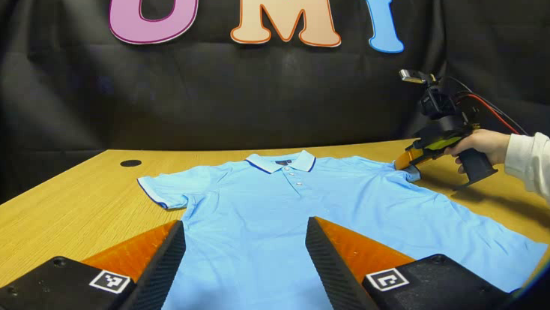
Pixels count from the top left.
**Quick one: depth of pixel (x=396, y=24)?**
Approximately 64 cm.

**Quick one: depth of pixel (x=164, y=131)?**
Approximately 61 cm.

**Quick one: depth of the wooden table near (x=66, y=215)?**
Approximately 24 cm.

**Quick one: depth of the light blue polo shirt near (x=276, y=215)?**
Approximately 31 cm.

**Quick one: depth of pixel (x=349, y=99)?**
Approximately 69 cm.

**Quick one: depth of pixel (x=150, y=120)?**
Approximately 59 cm.

